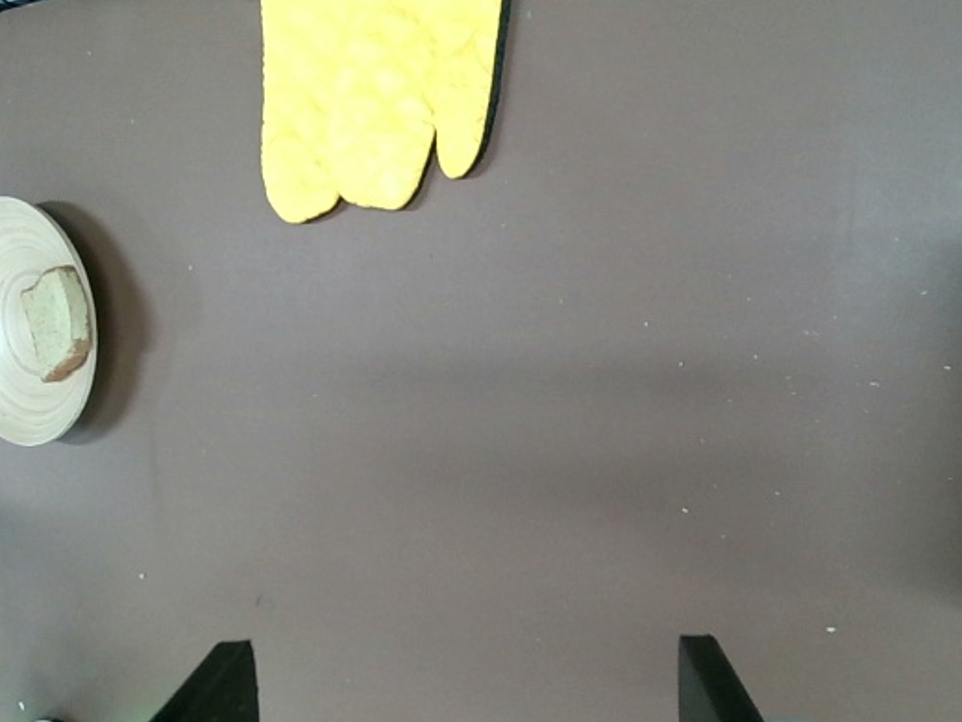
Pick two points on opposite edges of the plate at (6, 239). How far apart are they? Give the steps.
Real size ≈ 30.8 cm
Edges: (1, 197), (34, 444)
Apparent size = √((34 - 1)² + (444 - 197)²) = 249 px
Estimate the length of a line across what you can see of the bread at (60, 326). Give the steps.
Real size ≈ 12.0 cm
Edges: (47, 271), (71, 370)
Apparent size = √((71 - 47)² + (370 - 271)²) = 102 px
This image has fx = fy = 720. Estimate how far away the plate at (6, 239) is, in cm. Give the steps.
Distance = focal length × real size / apparent size = 720 × 30.8 / 249 = 89.1 cm
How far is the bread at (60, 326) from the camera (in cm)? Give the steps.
Distance = focal length × real size / apparent size = 720 × 12.0 / 102 = 84.7 cm
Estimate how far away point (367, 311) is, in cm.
70.1
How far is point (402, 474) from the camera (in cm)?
70.6
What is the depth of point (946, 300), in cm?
49.8
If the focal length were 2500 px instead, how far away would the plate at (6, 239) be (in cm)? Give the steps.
Distance = focal length × real size / apparent size = 2500 × 30.8 / 249 = 309.2 cm
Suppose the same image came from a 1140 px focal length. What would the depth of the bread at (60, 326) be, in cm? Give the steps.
Distance = focal length × real size / apparent size = 1140 × 12.0 / 102 = 134.1 cm
